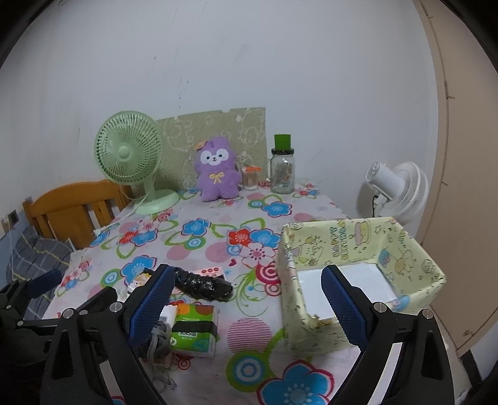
**Question:** Can you estimate how wide the purple plush toy actually is? (Unit: centimetres) Number only.
**Answer:** 12.7

**Question:** The green tissue pack and the green desk fan: which is further from the camera?
**Answer:** green desk fan

**Question:** What distance is the yellow patterned box from the camera at? (Unit: centimetres) Number only.
**Answer:** 26.3

